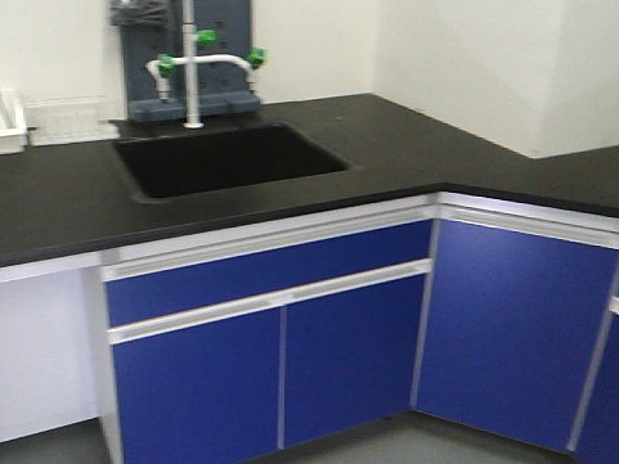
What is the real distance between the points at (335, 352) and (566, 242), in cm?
58.0
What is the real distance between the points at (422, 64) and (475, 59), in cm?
20.0
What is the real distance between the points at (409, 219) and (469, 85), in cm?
47.5
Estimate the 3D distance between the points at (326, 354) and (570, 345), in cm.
57.0
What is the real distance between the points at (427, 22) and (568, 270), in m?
0.800
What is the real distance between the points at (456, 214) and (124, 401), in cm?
85.9
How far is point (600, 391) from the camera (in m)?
1.430
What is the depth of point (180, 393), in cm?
141.6
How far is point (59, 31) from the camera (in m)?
1.716
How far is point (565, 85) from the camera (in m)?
1.510
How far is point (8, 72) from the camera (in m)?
1.723
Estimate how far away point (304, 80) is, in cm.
202.0
